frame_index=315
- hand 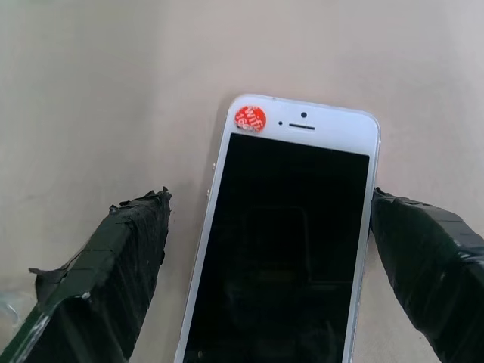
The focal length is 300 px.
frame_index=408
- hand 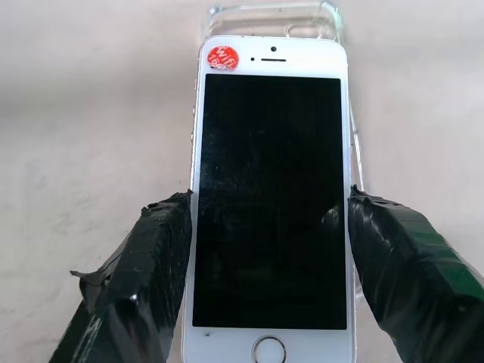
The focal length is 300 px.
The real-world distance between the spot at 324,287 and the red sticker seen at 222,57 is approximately 0.088 m.
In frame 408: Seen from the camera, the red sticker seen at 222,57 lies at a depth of 0.111 m.
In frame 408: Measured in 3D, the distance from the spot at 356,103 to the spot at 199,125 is 0.064 m.
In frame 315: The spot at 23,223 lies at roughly 0.112 m from the camera.
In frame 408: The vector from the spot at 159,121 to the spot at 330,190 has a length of 0.068 m.
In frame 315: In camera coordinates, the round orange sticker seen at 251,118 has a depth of 0.110 m.
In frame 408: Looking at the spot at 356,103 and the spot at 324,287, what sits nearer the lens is the spot at 324,287.
